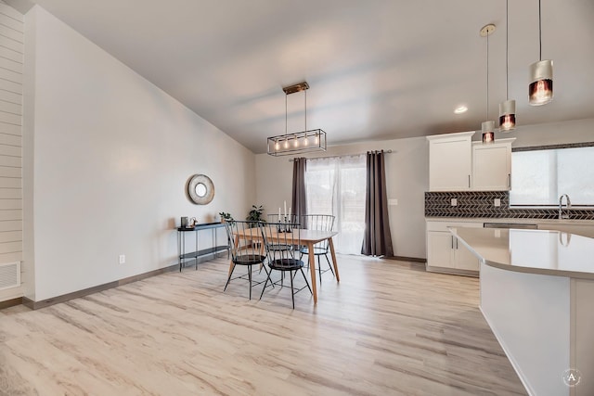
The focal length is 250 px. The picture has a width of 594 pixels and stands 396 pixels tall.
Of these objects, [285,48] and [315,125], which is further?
[315,125]

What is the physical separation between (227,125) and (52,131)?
265 centimetres

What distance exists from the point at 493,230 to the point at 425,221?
78.9 inches

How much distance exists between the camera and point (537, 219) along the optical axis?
12.0 feet

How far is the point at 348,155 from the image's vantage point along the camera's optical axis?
507 centimetres

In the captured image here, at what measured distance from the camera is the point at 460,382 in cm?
159

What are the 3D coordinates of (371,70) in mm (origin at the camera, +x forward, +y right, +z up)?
(3029, 918, 1562)

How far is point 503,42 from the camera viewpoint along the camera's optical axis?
248cm

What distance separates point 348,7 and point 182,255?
13.6 ft

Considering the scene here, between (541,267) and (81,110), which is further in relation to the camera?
(81,110)

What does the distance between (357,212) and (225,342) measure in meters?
3.60

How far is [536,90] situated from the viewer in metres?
1.53

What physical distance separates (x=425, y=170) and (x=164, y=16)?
4.40 m

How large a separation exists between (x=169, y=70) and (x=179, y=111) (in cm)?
93

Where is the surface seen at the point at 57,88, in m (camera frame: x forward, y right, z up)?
(2.81, -2.74, 1.25)

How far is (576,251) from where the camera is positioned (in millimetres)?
1455

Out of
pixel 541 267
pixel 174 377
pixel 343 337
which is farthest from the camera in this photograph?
pixel 343 337

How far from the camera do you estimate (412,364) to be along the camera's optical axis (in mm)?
1759

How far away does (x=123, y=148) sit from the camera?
3.44 metres

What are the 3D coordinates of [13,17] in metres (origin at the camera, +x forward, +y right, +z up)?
(2.73, -3.14, 2.01)

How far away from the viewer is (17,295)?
2748mm

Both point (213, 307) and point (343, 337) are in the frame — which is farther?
point (213, 307)

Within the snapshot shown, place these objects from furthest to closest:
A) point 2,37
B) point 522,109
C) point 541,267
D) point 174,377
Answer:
point 522,109 > point 2,37 > point 174,377 > point 541,267
